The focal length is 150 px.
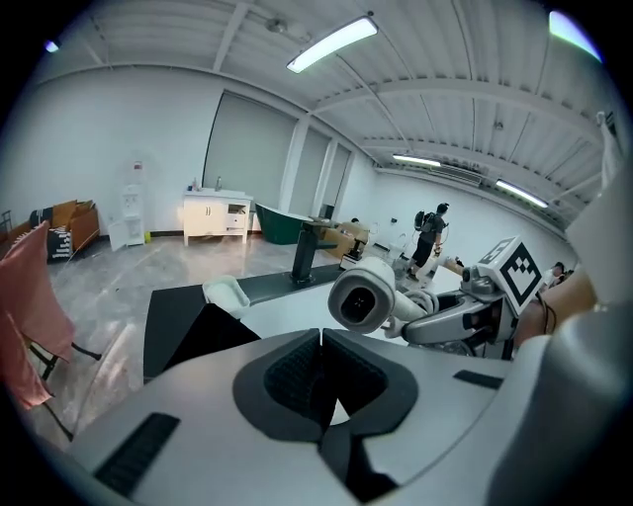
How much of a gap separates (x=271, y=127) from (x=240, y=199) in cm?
163.1

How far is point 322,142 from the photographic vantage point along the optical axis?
3147mm

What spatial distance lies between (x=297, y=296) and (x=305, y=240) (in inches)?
6.18

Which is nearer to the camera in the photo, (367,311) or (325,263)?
(367,311)

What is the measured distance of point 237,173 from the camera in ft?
7.67

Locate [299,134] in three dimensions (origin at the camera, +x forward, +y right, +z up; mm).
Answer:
(2599, -420, 2508)

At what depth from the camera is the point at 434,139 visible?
207.2cm

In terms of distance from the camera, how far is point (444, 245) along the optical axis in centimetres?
344.2

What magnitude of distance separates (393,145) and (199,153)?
12.828ft

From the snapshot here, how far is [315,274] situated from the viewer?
0.52 meters

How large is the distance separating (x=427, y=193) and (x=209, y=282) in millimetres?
5118

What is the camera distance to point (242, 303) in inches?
11.24

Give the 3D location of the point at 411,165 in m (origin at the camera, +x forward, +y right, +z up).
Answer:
(3.745, 2.828, 2.756)

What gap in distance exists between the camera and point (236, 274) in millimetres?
1632

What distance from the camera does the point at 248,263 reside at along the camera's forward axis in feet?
6.29

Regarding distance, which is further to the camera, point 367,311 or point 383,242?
point 383,242

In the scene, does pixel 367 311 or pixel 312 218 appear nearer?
pixel 367 311
